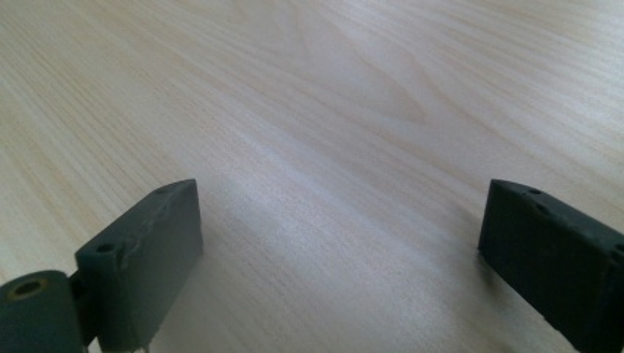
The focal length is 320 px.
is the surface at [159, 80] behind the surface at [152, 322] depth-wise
yes
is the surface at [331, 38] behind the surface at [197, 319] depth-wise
yes
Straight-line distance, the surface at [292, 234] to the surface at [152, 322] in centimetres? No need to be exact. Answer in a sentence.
The actual distance between the surface at [292, 234] and the surface at [152, 322] is close to 5 cm.
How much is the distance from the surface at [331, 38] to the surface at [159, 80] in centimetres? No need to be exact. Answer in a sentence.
The surface at [331, 38] and the surface at [159, 80] sit about 8 cm from each other.
